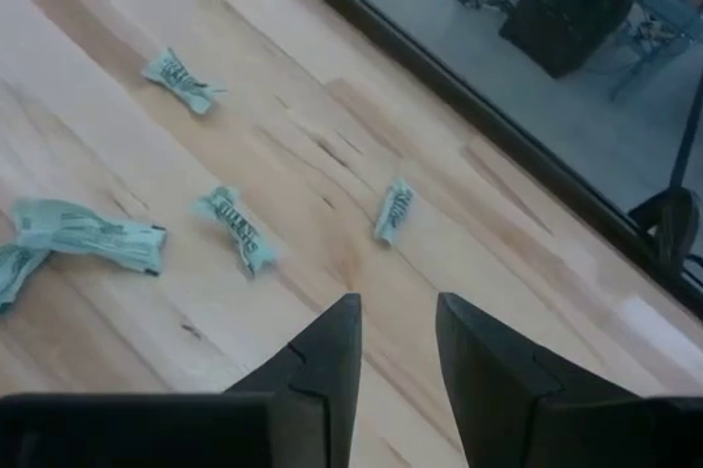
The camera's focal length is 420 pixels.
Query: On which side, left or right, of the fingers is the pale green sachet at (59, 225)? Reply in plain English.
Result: In the photo, the pale green sachet at (59, 225) is found to the left of the gripper.
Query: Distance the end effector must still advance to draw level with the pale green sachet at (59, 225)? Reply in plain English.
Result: In the gripper's forward direction, the gap from the tips to the pale green sachet at (59, 225) measures 8.9 centimeters.
